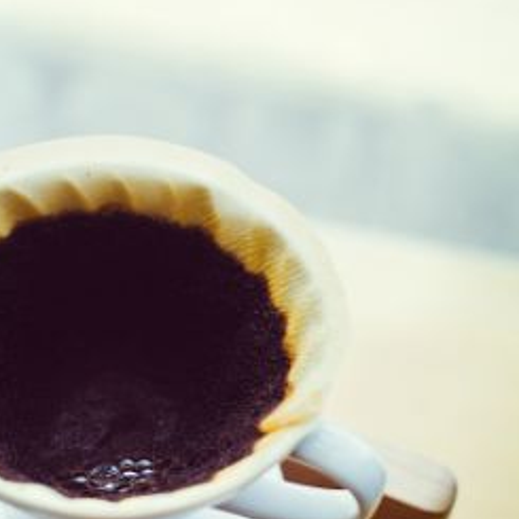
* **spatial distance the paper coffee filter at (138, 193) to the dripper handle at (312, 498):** 3.6 inches
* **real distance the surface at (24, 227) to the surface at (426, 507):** 5.4 inches
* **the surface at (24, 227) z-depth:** 22.5 inches
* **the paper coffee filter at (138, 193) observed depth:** 22.6 inches
